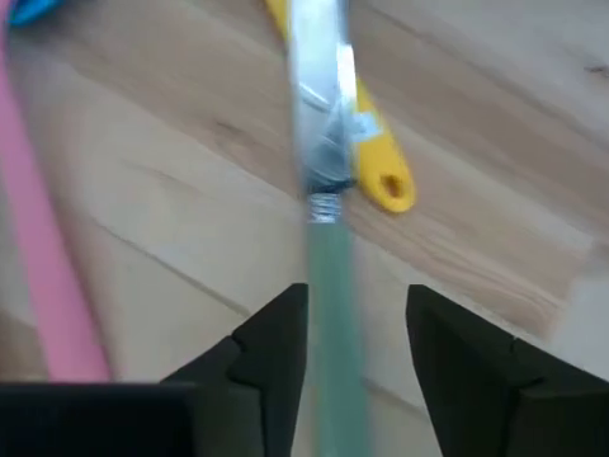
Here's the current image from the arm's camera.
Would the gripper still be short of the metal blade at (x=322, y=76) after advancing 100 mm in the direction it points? no
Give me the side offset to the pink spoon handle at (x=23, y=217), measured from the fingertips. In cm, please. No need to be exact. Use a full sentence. The TCP must translate sideways to align with the pink spoon handle at (x=23, y=217), by 11 cm left.
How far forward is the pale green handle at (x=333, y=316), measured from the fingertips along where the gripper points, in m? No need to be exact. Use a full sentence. Along the gripper's pointing direction, the pale green handle at (x=333, y=316) lies ahead of the fingertips by 0.03 m.
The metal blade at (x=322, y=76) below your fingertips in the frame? No.
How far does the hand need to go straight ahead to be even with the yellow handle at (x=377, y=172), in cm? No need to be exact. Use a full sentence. The gripper's remaining advance to be level with the yellow handle at (x=377, y=172) is 5 cm.
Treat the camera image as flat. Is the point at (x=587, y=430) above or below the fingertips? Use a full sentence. In the camera image, the point at (x=587, y=430) is below the fingertips.
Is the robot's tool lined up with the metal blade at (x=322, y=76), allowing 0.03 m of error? no
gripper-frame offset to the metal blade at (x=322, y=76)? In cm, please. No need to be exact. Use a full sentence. In the end effector's own frame, reaching the metal blade at (x=322, y=76) takes a move of 1 cm left, 5 cm up and 6 cm forward.
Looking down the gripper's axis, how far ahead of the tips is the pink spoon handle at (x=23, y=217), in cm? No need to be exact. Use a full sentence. The axial distance from the jaws to the pink spoon handle at (x=23, y=217) is 4 cm.
